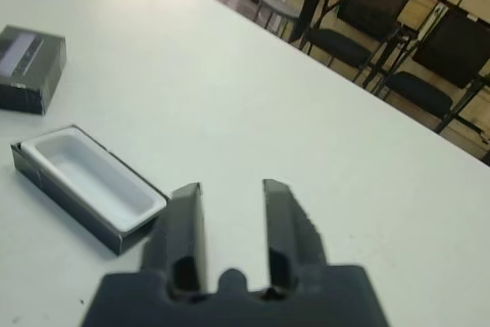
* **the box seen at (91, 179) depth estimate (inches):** 8.9
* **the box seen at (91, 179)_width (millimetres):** 50
